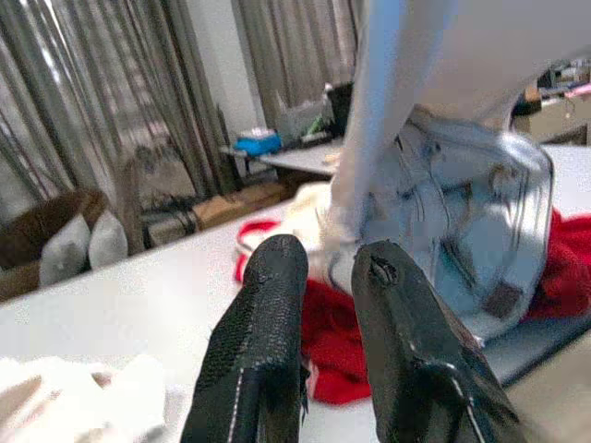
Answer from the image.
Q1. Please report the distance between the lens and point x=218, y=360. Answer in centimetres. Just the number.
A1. 6.0

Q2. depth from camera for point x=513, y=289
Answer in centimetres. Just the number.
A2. 34.9

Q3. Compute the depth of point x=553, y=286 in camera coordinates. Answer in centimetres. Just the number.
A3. 35.5

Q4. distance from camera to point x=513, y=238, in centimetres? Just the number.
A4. 37.7

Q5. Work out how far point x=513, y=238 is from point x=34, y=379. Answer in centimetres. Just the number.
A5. 46.1

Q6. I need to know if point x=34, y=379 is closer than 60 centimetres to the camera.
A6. yep

